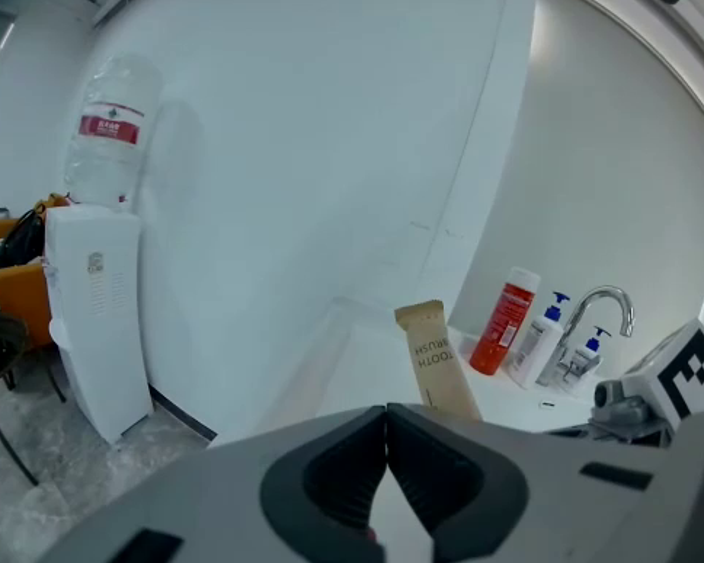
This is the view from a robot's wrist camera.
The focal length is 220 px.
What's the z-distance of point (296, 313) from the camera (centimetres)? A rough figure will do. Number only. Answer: 52
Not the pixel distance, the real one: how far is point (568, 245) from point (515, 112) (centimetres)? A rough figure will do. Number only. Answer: 43
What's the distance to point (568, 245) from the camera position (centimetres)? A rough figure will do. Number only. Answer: 48
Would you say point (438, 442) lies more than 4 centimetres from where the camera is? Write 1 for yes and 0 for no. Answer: 1
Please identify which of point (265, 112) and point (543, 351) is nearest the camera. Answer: point (543, 351)
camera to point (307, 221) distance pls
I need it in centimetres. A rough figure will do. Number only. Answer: 48
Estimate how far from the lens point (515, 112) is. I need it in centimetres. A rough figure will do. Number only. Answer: 35
